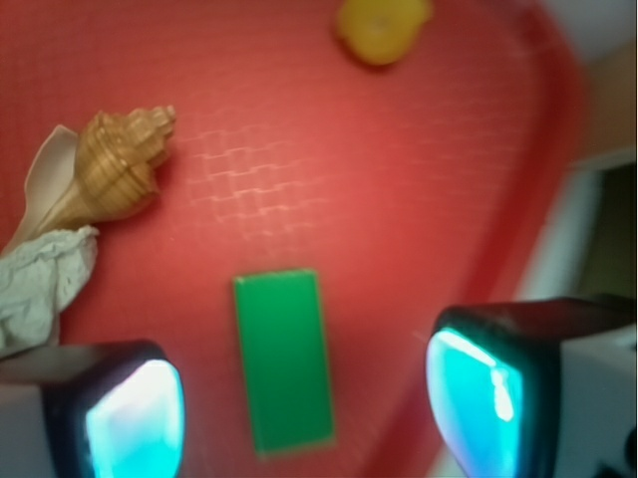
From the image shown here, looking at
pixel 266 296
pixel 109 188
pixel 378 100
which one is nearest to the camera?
pixel 109 188

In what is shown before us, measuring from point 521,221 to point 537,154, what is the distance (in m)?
0.04

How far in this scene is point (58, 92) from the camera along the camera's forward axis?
10.5 centimetres

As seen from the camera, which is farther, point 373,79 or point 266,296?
point 373,79

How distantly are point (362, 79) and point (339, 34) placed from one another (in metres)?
0.02

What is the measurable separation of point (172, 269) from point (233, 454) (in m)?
0.07

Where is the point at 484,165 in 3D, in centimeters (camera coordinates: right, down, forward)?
(7.9, -3.4, 14.0)

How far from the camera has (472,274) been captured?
0.442 ft

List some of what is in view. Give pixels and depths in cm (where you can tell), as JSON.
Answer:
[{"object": "green block", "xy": [284, 361]}, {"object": "seashell", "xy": [120, 164], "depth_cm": 8.2}]

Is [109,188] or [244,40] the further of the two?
[244,40]

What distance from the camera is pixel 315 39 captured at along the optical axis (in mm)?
127

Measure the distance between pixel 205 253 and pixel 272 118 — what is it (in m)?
0.06

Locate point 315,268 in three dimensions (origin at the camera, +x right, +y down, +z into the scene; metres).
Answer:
(0.005, 0.009, 0.122)

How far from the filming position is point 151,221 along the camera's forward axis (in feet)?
0.36

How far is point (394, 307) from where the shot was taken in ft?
0.42

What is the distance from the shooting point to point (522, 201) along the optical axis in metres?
0.14

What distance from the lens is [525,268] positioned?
0.417ft

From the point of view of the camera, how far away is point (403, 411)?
0.12 m
